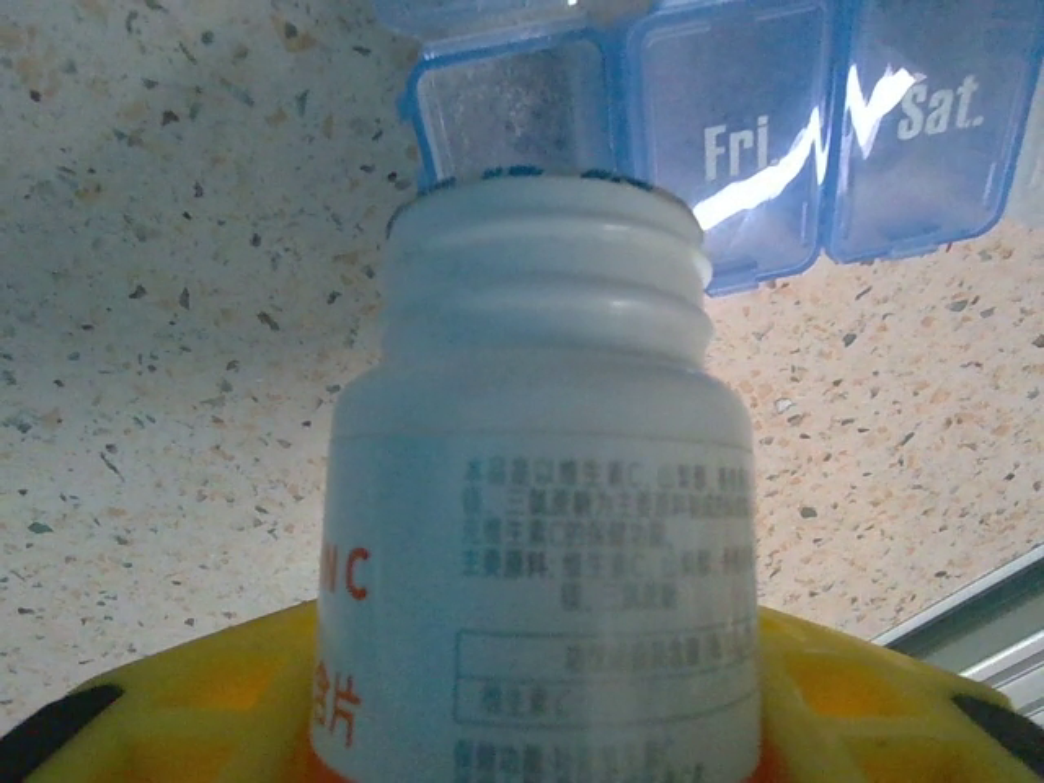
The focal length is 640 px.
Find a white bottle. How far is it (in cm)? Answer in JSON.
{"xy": [539, 599], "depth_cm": 5.6}
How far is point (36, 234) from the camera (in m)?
0.10
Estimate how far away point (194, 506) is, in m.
0.14
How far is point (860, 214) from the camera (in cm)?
9.4
